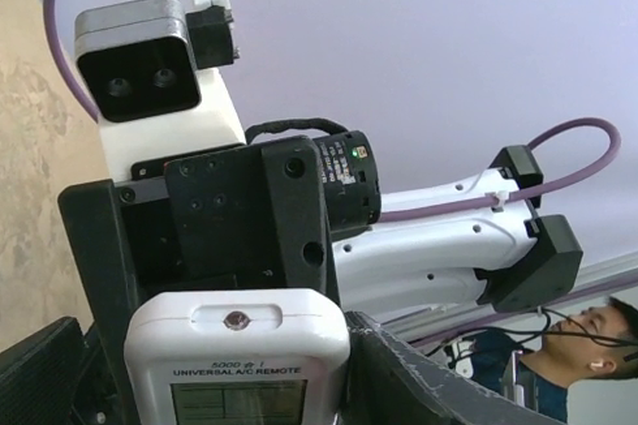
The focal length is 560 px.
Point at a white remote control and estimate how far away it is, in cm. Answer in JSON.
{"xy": [236, 355], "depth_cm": 11.3}
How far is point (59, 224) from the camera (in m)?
0.534
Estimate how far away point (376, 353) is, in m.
0.111
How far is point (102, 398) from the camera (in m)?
0.483
